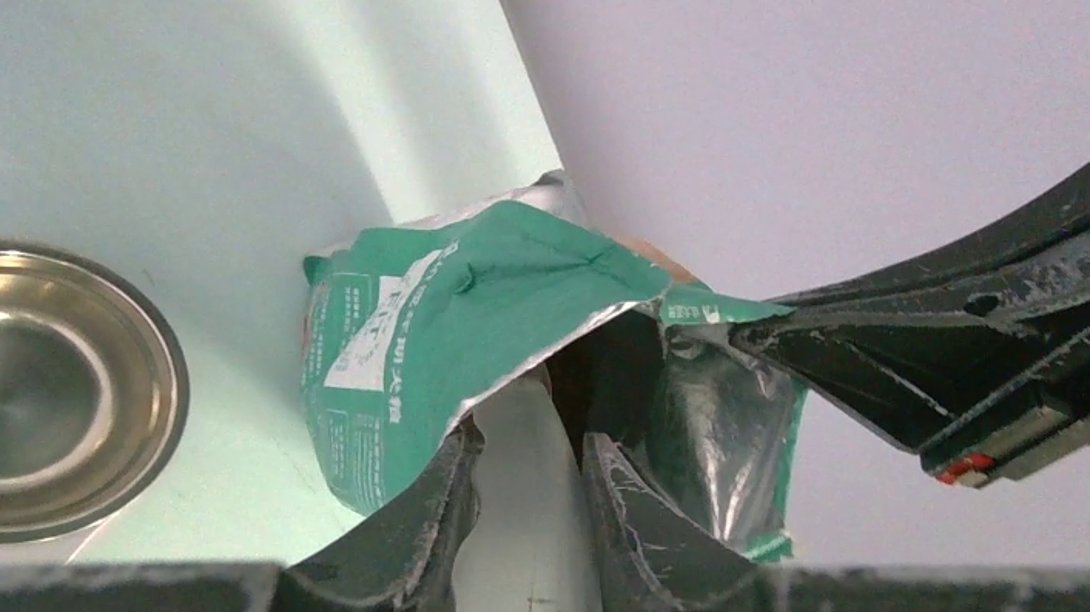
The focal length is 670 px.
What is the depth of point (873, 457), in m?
0.763
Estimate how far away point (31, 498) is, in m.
0.301
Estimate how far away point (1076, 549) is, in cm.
68.0
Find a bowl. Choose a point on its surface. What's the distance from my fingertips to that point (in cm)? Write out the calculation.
Where the fingertips would meet: at (533, 442), depth ~ 14.9 cm
Bowl: at (37, 384), depth ~ 32.1 cm
Forward = object depth - fingertip depth = 32.1 - 14.9 = 17.2 cm
Right of the fingertips ~ -24.5 cm
Down from the fingertips ~ -0.7 cm
Straight-line distance = sqrt(forward**2 + right**2 + down**2) = sqrt(17.2**2 + (-24.5)**2 + (-0.7)**2) = 29.9 cm
